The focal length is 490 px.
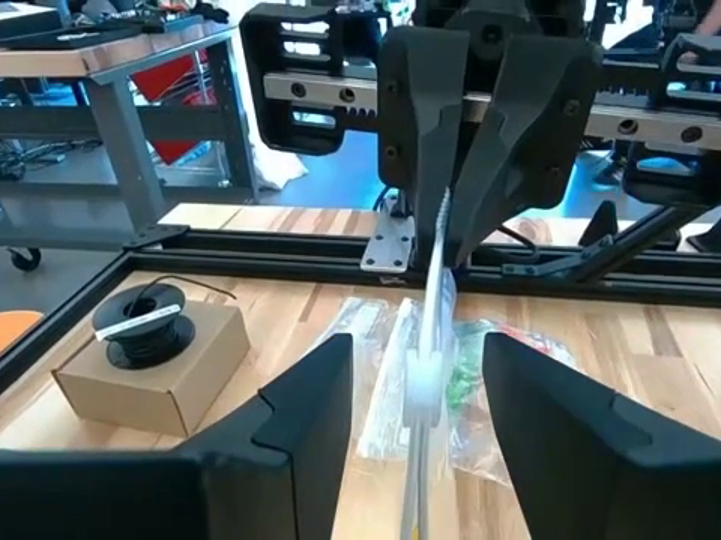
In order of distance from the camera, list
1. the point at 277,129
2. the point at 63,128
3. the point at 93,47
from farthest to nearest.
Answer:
the point at 63,128, the point at 93,47, the point at 277,129

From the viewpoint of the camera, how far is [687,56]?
157mm

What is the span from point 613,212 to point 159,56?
1077 millimetres

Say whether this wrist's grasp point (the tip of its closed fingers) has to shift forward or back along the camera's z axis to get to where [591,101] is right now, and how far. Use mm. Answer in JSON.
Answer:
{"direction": "forward", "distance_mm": 42}

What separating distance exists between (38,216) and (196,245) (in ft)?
5.393

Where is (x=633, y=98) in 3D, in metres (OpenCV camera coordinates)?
(0.096, -0.060, 0.166)

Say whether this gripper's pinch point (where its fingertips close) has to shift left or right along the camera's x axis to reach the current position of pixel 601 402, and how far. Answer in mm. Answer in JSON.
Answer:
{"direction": "right", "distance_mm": 21}

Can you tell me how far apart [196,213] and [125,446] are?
40.4 cm

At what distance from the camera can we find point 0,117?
76.06 inches

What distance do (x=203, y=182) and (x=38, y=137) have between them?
67.5 cm

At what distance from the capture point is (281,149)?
8.47 inches

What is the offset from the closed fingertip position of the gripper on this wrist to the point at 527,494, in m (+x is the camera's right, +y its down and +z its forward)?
(0.014, 0.019, -0.027)

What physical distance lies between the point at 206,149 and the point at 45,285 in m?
1.060

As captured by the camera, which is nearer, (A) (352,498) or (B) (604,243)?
(A) (352,498)

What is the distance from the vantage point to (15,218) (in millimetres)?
1888

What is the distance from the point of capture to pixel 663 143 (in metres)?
0.172

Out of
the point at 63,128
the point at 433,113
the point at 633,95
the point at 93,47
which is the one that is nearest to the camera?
the point at 433,113

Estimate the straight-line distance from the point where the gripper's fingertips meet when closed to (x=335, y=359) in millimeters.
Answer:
28

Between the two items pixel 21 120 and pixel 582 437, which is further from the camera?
pixel 21 120

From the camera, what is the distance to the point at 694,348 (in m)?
0.415

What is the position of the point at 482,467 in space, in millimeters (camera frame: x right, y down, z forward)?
(85, 137, 333)

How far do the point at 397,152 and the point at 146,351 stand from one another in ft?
0.917

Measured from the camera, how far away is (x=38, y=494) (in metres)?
0.034

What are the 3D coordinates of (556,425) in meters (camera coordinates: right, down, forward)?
(0.029, 0.023, 0.071)

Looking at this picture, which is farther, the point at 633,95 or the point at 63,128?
the point at 63,128

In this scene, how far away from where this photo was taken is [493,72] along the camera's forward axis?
169 mm

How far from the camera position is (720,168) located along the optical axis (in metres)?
0.167
